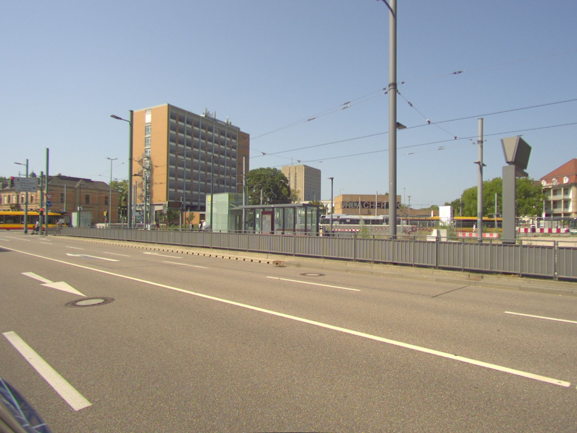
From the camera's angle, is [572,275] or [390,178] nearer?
[572,275]

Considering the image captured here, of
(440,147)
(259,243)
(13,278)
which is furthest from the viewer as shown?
(440,147)

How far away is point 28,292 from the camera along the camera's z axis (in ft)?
24.8

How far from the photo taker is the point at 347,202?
75.9m

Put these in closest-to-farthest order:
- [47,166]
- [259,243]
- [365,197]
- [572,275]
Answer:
[572,275] → [259,243] → [47,166] → [365,197]

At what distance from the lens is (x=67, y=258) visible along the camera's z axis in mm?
14640

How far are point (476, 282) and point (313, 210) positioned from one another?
18.0 meters

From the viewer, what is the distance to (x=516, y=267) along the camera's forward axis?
356 inches

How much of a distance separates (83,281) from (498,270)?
34.3 feet

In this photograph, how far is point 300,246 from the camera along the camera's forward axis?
45.9 feet

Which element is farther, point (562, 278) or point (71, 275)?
point (71, 275)

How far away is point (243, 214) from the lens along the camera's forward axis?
3280 cm

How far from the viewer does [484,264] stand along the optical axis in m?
9.57

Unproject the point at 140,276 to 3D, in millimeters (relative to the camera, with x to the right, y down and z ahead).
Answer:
(-4000, 1567, 9807)

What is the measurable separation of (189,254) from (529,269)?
14.5 metres

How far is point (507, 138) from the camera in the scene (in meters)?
9.45

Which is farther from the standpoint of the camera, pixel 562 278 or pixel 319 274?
pixel 319 274

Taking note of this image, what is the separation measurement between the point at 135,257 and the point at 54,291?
8.98 metres

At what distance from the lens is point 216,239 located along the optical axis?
17841 millimetres

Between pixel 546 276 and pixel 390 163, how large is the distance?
5207 millimetres

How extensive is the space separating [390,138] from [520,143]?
368 centimetres

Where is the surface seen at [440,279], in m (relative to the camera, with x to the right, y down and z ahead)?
(4.16, 1.68, 9.78)

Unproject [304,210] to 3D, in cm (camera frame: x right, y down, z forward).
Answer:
(130, -41, 2788)
